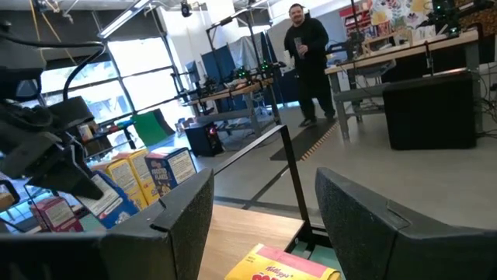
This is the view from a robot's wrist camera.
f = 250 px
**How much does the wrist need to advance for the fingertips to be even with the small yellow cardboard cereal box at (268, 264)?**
4.8 cm

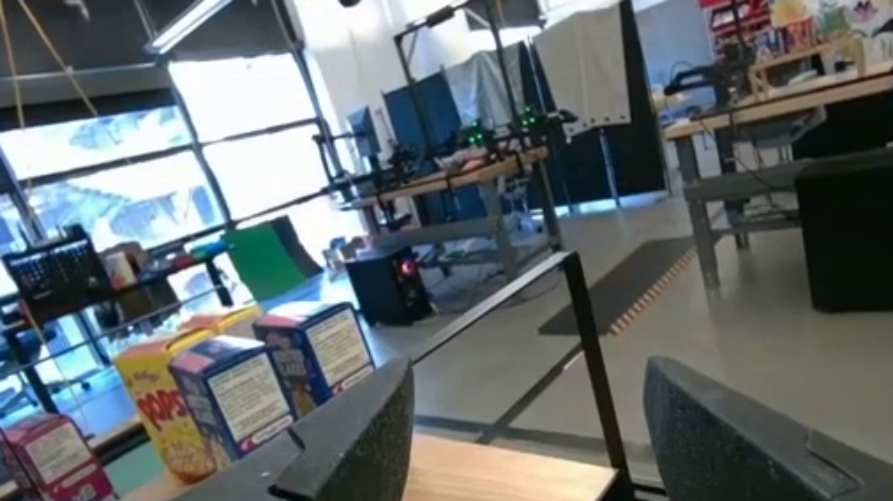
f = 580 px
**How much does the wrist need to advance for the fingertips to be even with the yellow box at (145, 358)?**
29.4 cm

